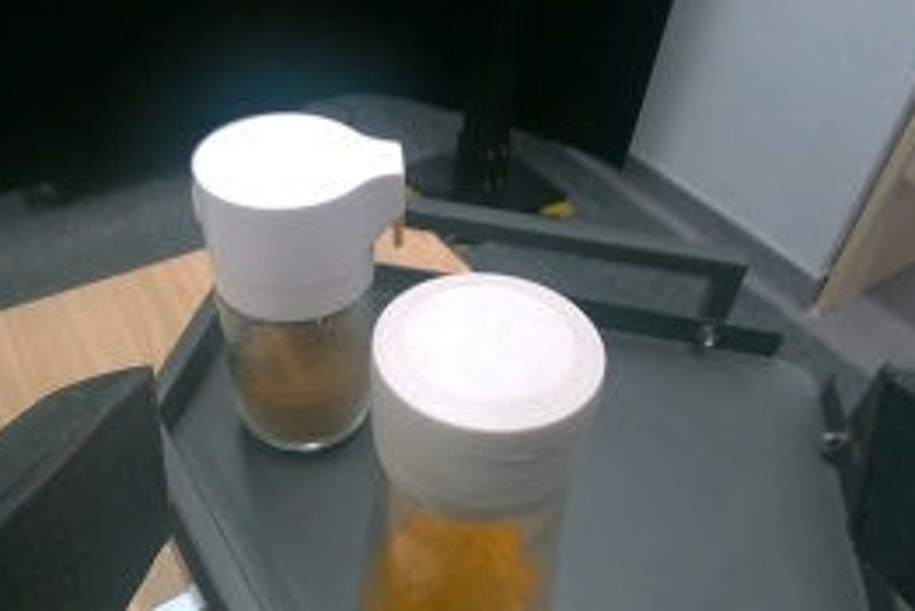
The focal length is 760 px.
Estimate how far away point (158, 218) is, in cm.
166.1
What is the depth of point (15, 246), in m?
1.560
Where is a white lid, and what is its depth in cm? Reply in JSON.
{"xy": [298, 179], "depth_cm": 26.9}
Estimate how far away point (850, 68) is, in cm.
143.7
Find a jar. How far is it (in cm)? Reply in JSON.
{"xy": [487, 350], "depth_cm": 20.5}
